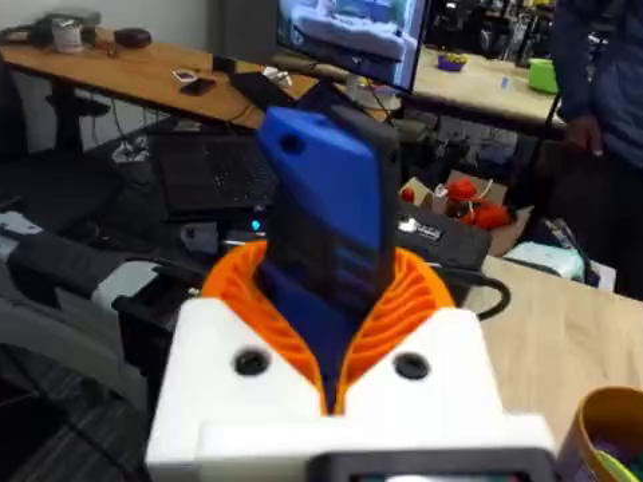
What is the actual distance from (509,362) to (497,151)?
3027 millimetres

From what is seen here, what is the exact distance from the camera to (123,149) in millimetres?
3190

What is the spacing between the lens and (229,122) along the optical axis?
1.565 m

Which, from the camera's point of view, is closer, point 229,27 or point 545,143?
point 545,143

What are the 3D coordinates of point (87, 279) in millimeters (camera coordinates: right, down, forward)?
(-184, 30, 383)

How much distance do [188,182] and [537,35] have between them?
4665mm

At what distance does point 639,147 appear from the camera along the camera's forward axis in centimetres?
118.0

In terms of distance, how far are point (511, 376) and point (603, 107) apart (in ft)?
2.877

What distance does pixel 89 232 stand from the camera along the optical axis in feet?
7.222

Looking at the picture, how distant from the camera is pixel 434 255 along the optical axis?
74.1 centimetres

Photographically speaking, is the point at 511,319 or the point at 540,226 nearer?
the point at 511,319

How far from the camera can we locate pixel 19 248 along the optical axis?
0.404 meters

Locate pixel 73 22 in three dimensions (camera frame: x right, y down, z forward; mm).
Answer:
(-1025, -905, 1993)

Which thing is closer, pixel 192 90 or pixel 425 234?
pixel 425 234

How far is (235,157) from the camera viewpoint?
1.073m

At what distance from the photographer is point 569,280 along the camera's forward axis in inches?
34.20

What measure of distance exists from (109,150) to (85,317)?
120.26 inches

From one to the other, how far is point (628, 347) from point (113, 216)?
2.369m

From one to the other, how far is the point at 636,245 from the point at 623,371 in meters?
0.751

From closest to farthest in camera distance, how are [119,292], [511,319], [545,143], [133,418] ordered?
1. [119,292]
2. [511,319]
3. [133,418]
4. [545,143]

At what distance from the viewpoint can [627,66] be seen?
3.766 feet

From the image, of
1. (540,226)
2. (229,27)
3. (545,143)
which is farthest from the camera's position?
(229,27)

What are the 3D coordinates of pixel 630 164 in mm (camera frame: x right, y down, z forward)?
(753, -188, 1201)
